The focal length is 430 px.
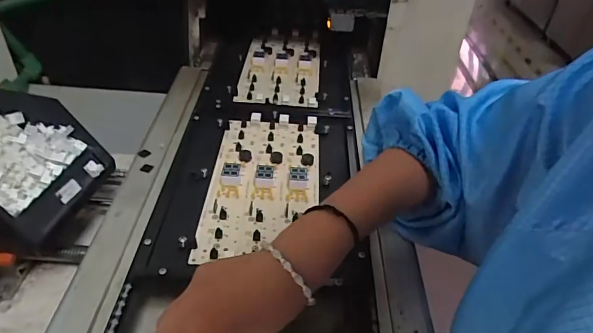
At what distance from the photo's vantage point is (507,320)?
29.5 centimetres

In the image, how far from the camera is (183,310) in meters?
0.31

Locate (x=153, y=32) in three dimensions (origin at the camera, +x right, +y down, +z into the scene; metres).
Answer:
(-0.252, -0.236, 0.763)

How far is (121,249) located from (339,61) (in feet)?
1.68

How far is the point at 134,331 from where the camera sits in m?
0.49

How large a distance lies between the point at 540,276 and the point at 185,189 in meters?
0.37

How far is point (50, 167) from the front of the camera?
19.62 inches

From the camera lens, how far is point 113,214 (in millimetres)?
464

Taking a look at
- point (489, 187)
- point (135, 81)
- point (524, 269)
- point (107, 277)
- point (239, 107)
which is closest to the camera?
point (524, 269)

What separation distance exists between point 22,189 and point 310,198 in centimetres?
32.2

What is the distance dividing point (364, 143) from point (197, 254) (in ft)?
0.70

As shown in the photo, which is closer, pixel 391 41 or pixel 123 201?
pixel 123 201

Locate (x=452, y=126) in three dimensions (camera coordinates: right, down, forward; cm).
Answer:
(13.7, -3.5, 38.1)

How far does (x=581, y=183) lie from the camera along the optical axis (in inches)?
10.27

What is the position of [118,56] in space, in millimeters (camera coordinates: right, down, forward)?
(-335, -208, 817)

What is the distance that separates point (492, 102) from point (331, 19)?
37.0cm

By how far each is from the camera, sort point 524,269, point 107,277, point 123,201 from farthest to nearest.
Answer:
1. point 123,201
2. point 107,277
3. point 524,269

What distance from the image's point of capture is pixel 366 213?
38.3 cm

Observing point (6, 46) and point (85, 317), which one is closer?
point (85, 317)

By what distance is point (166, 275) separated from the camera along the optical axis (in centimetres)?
41.9

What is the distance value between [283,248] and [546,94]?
0.22 metres

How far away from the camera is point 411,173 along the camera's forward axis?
15.51 inches

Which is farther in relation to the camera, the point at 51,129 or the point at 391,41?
the point at 391,41
